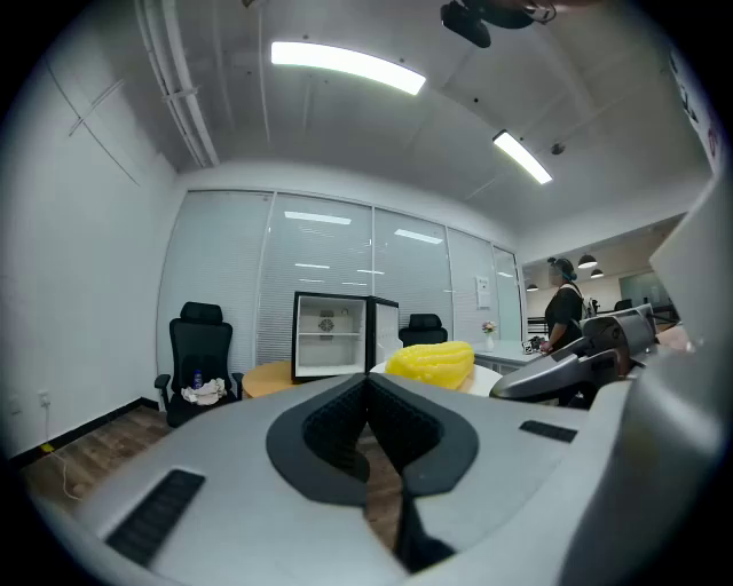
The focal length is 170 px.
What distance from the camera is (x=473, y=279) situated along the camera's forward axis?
2195 millimetres

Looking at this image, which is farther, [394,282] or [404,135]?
[404,135]

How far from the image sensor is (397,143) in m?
2.125

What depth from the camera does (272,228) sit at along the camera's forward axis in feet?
4.786

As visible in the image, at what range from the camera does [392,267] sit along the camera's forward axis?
1786mm

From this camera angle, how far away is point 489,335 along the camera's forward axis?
4.757ft

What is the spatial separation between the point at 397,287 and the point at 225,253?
1.701 metres

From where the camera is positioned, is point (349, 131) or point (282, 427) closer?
point (282, 427)

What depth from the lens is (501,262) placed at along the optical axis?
8.393 ft

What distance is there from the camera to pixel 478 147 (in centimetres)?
198.9

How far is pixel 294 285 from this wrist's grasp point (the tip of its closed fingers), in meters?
1.498

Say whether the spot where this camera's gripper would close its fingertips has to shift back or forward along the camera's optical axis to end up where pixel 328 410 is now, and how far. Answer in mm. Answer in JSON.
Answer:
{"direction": "back", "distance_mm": 40}

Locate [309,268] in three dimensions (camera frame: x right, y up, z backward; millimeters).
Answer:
(-517, 205, -1525)

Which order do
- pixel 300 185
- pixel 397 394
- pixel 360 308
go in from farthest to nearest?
pixel 300 185 > pixel 360 308 > pixel 397 394

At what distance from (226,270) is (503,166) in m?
4.206

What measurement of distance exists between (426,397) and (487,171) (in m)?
3.680

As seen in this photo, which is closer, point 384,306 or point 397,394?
point 397,394

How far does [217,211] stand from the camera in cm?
129.4

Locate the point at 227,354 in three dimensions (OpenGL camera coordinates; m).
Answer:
(-1.131, -0.518, -1.136)

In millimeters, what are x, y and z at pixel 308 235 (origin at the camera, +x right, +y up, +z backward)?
(-553, 533, -1565)

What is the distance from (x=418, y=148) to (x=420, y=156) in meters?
0.132

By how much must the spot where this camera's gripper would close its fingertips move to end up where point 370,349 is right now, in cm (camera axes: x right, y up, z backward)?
(1.4, -26.7, -79.8)

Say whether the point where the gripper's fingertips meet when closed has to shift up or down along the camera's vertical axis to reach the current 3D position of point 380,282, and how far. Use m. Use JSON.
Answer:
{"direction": "up", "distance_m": 0.140}

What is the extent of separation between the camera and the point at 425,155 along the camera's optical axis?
222.0cm

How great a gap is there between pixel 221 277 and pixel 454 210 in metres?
3.028

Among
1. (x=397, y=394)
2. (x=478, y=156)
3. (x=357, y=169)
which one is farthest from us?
(x=478, y=156)

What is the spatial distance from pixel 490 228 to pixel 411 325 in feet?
8.245
